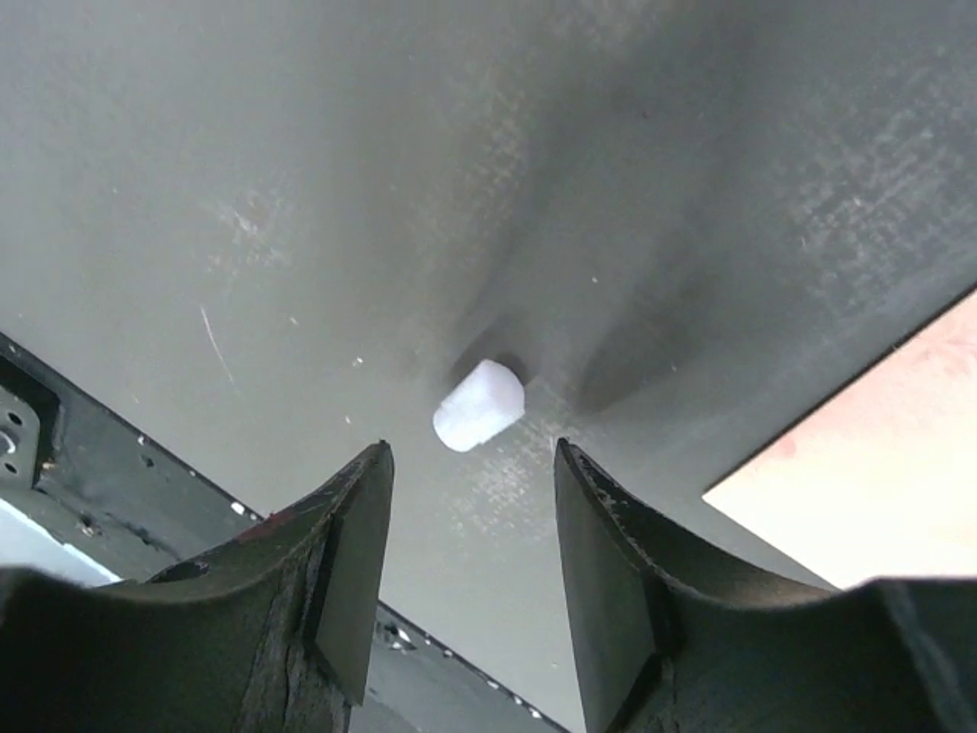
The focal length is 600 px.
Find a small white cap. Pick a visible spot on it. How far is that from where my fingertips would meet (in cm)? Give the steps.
Where the fingertips would meet: at (473, 453), depth ≈ 14.9 cm
Small white cap: at (486, 403), depth ≈ 14.6 cm
Forward = object depth - fingertip depth = 14.6 - 14.9 = -0.3 cm
Right of the fingertips ≈ 0.3 cm
Down from the fingertips ≈ -1.2 cm
Distance = sqrt(forward^2 + right^2 + down^2) = sqrt((-0.3)^2 + 0.3^2 + (-1.2)^2) = 1.3 cm
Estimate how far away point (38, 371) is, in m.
0.22
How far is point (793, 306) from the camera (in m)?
0.12
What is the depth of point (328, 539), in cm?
9.0
